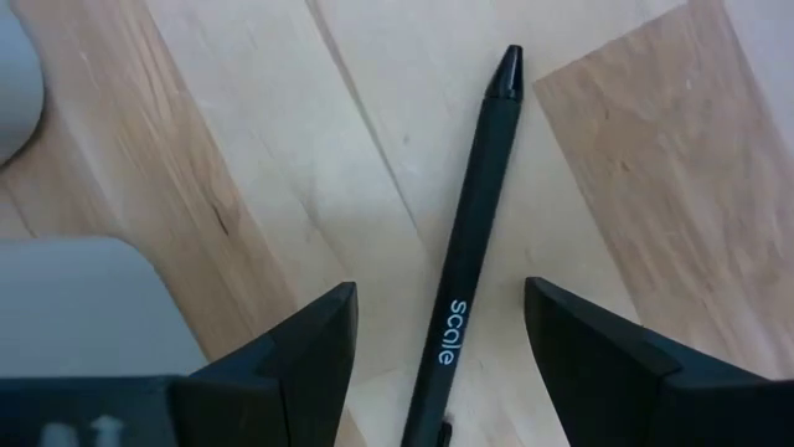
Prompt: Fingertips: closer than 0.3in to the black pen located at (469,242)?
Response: no

